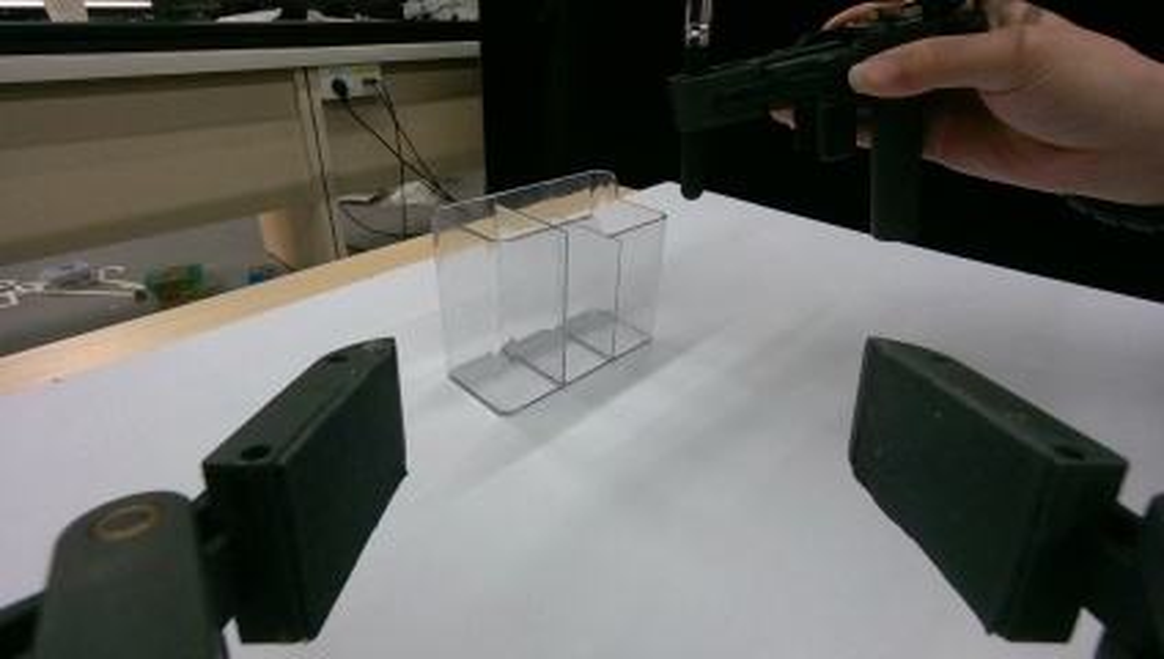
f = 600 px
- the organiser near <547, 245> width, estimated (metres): 0.132
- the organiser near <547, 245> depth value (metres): 0.291
